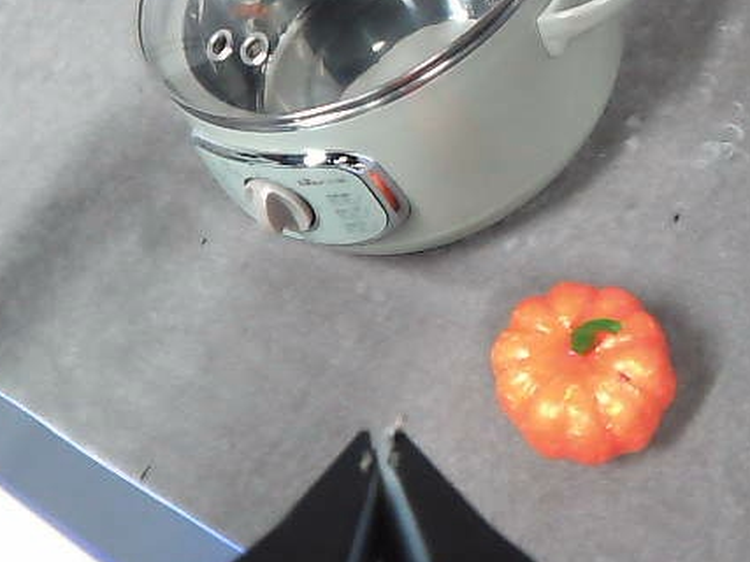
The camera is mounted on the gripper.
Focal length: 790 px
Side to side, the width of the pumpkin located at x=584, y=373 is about 7.6 cm.
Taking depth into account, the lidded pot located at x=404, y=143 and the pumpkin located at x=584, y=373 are 13.0 cm apart.
